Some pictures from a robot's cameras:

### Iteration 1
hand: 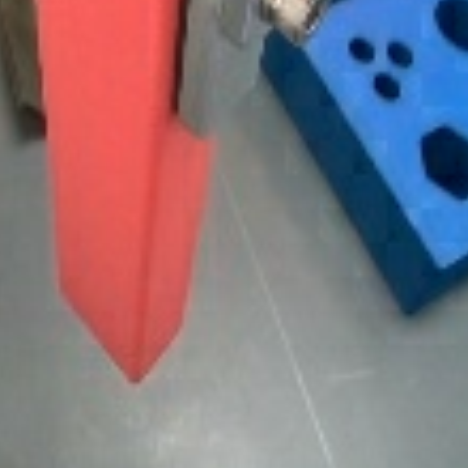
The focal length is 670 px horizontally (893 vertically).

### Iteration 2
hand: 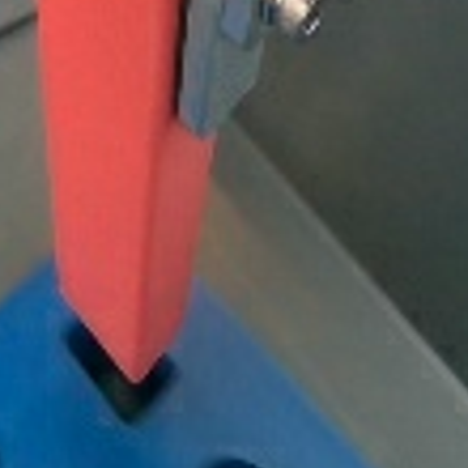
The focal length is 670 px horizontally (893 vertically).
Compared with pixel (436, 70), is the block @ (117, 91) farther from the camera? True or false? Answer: false
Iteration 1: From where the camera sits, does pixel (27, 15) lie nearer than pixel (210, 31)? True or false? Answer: false
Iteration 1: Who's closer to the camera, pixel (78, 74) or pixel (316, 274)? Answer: pixel (78, 74)
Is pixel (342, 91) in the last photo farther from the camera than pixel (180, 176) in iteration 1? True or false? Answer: true
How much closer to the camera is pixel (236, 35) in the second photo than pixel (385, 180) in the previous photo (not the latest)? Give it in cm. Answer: 32
